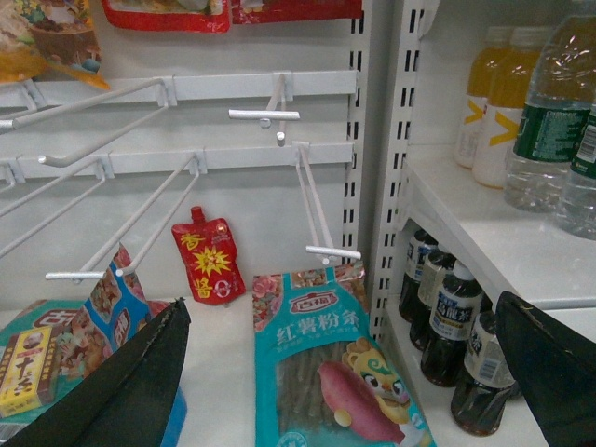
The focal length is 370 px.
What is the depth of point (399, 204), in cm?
62.0
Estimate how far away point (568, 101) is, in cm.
35.5
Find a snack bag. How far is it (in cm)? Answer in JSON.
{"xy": [197, 16], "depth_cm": 42.9}
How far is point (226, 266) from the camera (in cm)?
63.2
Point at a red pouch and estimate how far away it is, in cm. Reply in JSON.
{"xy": [206, 244], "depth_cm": 61.5}
